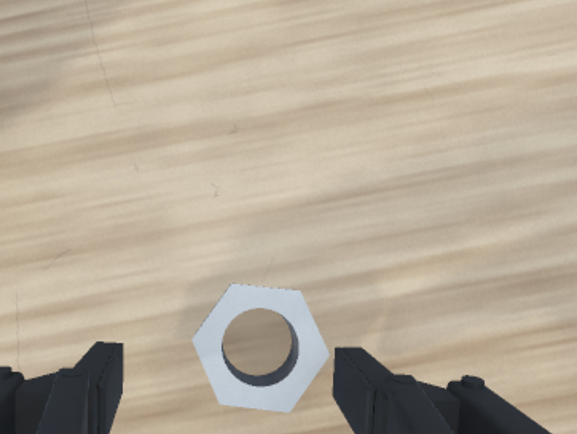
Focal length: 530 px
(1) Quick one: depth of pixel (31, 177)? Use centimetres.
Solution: 15.6 centimetres
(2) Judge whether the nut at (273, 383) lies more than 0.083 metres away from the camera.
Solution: Yes
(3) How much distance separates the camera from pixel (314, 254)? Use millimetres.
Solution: 163 millimetres
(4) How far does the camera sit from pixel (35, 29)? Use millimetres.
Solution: 162 millimetres
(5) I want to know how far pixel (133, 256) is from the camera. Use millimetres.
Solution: 157 millimetres
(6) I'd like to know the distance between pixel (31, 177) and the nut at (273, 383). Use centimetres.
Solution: 9.6 centimetres
